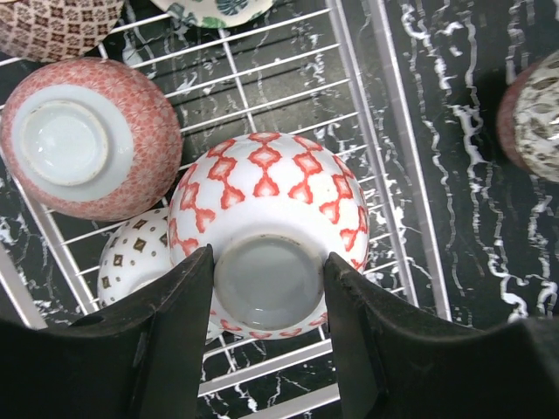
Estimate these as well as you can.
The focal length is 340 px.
What distance separates the point at column 25, row 267 from the point at column 284, row 57?
A. 0.20 meters
B. 0.43 meters
C. 0.30 meters
D. 0.63 meters
C.
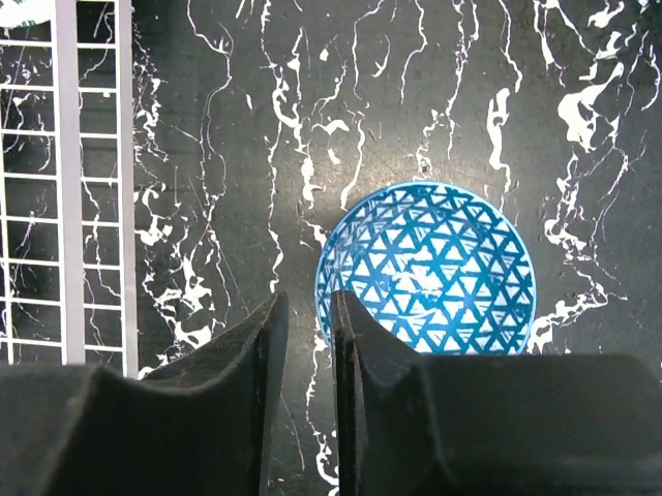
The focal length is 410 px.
What distance separates the point at column 321, row 167 from the point at column 574, row 256?
A. 0.28 meters
B. 0.18 meters
C. 0.12 meters
D. 0.44 meters
B.
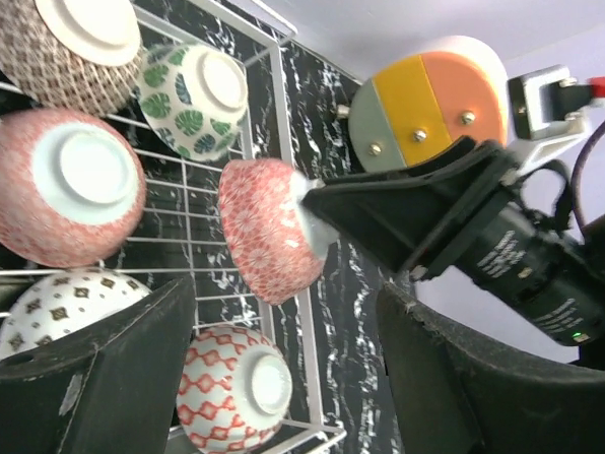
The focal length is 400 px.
What distance separates the point at column 526, row 153 from the point at column 443, row 147?
A. 0.79 meters
B. 0.43 meters
B.
